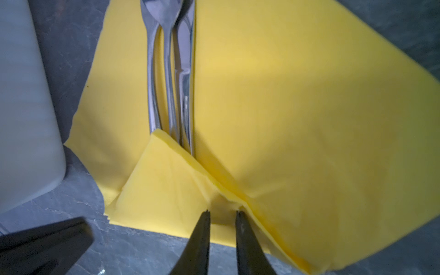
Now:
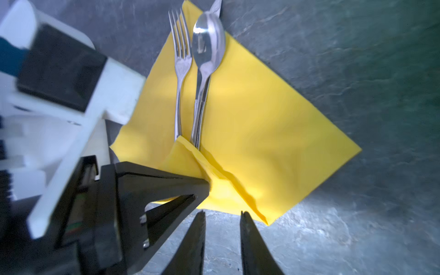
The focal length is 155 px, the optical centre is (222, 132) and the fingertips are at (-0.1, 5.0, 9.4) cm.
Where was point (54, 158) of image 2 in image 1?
out of view
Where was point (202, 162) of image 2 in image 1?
[197, 174]
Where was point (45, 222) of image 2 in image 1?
out of view
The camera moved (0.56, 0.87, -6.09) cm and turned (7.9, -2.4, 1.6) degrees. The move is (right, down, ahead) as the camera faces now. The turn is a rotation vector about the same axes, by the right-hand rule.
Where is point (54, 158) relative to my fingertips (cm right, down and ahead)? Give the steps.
Same point in image 1: out of view, so can't triangulate
Depth by eye: about 8.0 cm
Right of the camera = (x - centre x) * depth / focal length = (54 - 222) * 8.0 / 155 = -8.7 cm
Down from the camera = (y - centre y) * depth / focal length = (158 - 132) * 8.0 / 155 = 1.3 cm
From the fingertips = (right, down, depth) - fingertips = (-8.7, 1.3, 8.0) - (-0.1, 5.0, 9.4) = (-8.6, -3.7, -1.4) cm
Would closing now pinch that exact spot? no
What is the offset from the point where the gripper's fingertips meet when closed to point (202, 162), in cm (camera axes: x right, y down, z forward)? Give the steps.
Same point in image 1: (197, 174)
Lens distortion: small
With the camera's turn undone = (197, 174) rotated by (-7.9, 2.4, -1.6) degrees = (204, 198)
Parallax in y = 198 - 162 = 36 px
Pixels from centre = 198 - 132 = 66 px
Depth = (focal length * move down - pixels from centre * move ahead) / parallax = (155 * 0.87 - 66 * (-6.09)) / 36 = (134.85 - (-401.94)) / 36 = 536.79 / 36 = 14.9 cm
Right of the camera: about -1.9 cm
Down from the camera: about 2.7 cm
From the fingertips = (right, down, depth) - fingertips = (-1.9, 2.7, 14.9) - (-0.1, 5.0, 9.4) = (-1.8, -2.3, 5.5) cm
Would closing now pinch that exact spot? no
